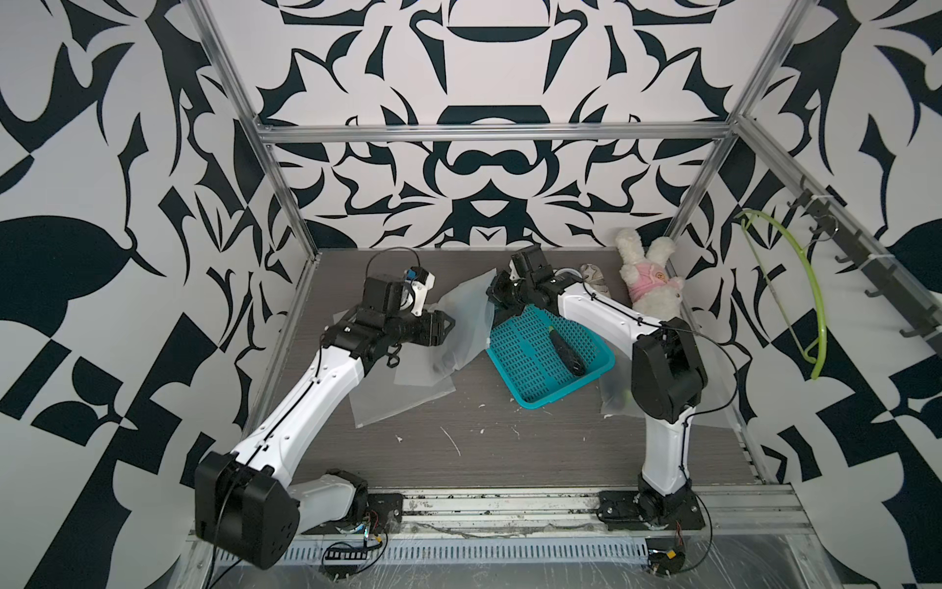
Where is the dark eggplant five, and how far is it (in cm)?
(573, 360), 93.1 cm
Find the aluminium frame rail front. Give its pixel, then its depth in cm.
(773, 516), 76.4 cm
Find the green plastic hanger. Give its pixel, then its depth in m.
(817, 353), 0.679 m
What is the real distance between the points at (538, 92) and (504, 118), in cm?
10.0
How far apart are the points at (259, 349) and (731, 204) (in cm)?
127.5
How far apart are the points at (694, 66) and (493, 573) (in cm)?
114.1
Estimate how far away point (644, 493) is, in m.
0.675
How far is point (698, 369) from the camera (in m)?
0.545
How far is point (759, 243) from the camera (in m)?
0.866
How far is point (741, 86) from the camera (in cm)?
87.9
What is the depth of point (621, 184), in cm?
108.7
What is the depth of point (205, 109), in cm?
78.4
